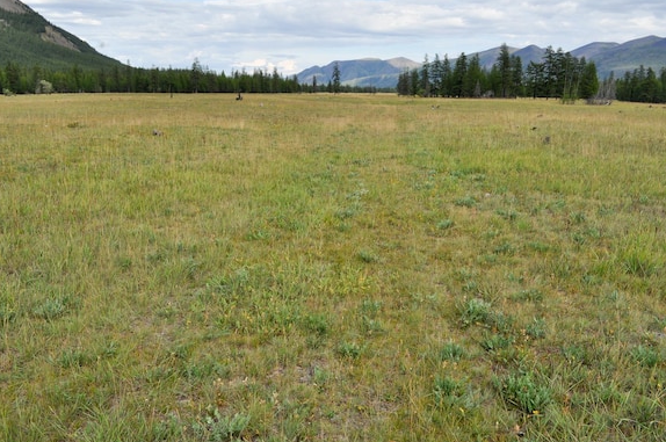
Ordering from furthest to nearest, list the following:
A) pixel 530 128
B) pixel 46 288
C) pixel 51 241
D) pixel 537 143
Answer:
pixel 530 128 > pixel 537 143 > pixel 51 241 > pixel 46 288

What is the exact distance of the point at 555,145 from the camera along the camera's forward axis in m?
16.9

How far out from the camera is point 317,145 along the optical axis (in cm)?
1897

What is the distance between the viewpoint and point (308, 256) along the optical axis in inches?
274

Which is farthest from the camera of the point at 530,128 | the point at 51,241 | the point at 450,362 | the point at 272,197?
the point at 530,128

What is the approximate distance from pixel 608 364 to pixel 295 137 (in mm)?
18840

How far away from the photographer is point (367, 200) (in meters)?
10.4

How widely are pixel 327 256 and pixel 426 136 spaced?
52.9 feet

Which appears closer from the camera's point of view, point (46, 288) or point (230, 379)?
point (230, 379)

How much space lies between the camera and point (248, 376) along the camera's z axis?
13.2 feet

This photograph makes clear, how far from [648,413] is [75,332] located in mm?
5951

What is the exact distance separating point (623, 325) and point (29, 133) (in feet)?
74.9

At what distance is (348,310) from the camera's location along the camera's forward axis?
5247 mm

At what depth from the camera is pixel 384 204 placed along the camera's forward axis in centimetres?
999

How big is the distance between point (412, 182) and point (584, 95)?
280 feet

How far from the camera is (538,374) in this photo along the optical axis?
3.90 m

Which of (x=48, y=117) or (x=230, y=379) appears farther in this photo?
(x=48, y=117)

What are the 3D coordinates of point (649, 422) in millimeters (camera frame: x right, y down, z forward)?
(2736, 1746, 3349)

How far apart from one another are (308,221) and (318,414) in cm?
546

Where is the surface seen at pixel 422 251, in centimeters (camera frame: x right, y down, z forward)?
(169, 56, 724)

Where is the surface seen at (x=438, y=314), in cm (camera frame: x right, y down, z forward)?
(139, 124, 512)

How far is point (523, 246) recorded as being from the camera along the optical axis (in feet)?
24.0

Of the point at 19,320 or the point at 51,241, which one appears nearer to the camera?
the point at 19,320
